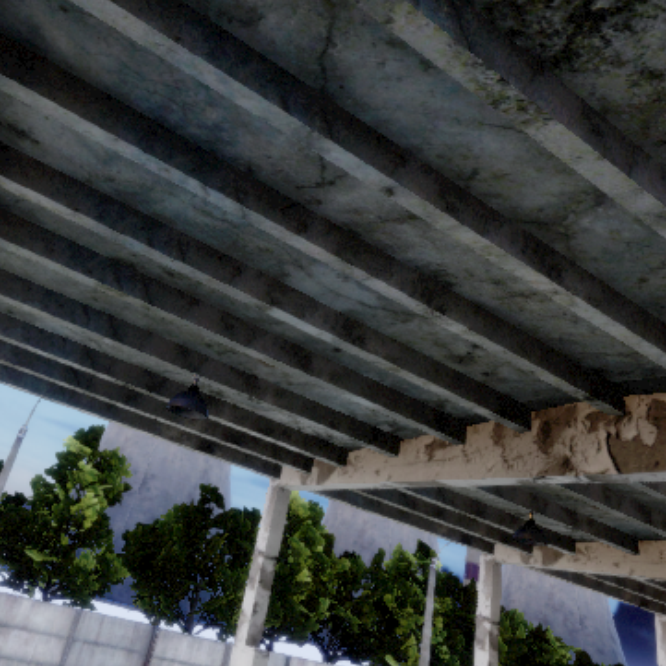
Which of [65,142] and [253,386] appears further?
[253,386]

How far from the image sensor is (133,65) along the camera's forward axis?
356 centimetres

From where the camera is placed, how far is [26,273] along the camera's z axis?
629cm

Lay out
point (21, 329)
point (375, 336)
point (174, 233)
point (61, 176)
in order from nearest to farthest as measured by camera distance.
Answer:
point (61, 176) → point (174, 233) → point (375, 336) → point (21, 329)

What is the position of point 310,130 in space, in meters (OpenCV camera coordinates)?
(-0.14, -1.19, 3.39)

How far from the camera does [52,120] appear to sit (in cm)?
415

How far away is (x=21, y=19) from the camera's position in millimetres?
3352

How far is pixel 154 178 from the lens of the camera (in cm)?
461

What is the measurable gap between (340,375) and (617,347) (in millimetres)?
2893

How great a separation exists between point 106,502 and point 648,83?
82.7 ft

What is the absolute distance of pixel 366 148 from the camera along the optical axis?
3617 millimetres

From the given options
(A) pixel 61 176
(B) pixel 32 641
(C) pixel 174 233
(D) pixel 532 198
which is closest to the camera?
(D) pixel 532 198

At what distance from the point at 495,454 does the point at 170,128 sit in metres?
5.69

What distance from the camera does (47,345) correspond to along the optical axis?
756 centimetres

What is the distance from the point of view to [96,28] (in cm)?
332

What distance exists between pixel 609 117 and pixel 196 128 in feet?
8.38

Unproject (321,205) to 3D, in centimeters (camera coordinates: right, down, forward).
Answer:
(-11, -102, 464)

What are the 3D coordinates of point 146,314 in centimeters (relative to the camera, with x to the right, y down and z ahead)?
(-223, -23, 678)

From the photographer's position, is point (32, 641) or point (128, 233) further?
point (32, 641)

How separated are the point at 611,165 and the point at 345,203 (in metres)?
1.90

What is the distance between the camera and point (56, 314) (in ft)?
21.4

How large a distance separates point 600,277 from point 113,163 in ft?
12.8
